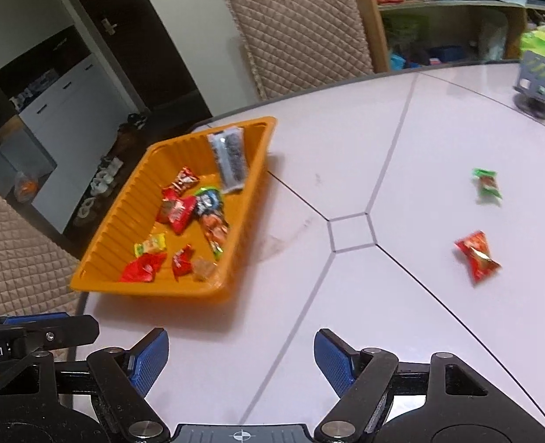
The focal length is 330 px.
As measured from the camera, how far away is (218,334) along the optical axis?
0.311 metres

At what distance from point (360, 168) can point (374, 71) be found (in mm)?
878

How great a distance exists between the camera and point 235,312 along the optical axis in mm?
323

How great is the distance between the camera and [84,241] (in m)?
1.923

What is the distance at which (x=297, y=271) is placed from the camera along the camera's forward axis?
1.099 ft

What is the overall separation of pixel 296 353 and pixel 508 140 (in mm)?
406

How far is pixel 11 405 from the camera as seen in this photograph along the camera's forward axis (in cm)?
4.6

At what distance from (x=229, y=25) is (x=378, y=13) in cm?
65.3

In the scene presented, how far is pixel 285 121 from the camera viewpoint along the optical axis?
55.0cm

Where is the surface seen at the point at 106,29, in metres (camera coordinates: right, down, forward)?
(-1.488, -1.875, 2.422)

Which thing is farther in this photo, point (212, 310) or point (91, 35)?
point (91, 35)

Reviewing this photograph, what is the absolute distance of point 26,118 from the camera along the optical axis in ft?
5.521

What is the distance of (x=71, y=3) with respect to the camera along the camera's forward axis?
2080 mm

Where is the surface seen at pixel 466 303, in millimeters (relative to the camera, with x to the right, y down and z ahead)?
(178, 68, 252)

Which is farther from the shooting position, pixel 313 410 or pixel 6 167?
pixel 6 167

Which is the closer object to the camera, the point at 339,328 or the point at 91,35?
the point at 339,328

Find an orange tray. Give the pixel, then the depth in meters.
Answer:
(110,225), 0.398 meters

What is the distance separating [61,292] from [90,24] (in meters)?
2.753
